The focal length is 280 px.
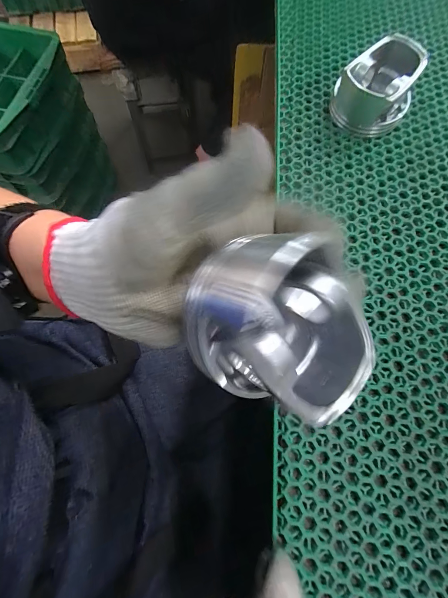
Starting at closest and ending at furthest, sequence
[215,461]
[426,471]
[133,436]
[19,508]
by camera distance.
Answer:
[19,508] < [426,471] < [133,436] < [215,461]

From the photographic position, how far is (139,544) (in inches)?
11.61

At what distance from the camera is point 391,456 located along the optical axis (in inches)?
8.31

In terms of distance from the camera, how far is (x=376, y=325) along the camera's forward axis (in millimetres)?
241

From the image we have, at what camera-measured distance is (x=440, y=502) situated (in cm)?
20.3

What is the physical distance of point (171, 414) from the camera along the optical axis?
37.2 cm

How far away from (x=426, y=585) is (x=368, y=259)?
0.774 ft

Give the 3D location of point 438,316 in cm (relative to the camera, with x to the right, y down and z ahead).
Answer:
(18.3, 1.5, 24.3)

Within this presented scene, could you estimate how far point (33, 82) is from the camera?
1.853 ft

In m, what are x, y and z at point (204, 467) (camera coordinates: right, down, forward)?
(-0.028, 0.243, 0.409)

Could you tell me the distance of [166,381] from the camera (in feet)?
1.246

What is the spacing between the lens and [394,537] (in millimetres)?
196

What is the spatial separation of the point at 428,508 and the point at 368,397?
80 mm

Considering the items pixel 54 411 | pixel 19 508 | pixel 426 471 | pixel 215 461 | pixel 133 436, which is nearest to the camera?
pixel 19 508

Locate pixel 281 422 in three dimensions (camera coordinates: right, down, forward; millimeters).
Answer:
(44, 95, 219)

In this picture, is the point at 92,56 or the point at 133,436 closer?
the point at 133,436

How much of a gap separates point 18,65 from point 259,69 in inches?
20.95

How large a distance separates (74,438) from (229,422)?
207mm

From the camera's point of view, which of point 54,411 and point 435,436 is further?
point 54,411

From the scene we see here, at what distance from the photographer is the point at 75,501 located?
0.789 feet

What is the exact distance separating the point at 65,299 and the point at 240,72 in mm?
707

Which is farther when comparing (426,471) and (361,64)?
(361,64)
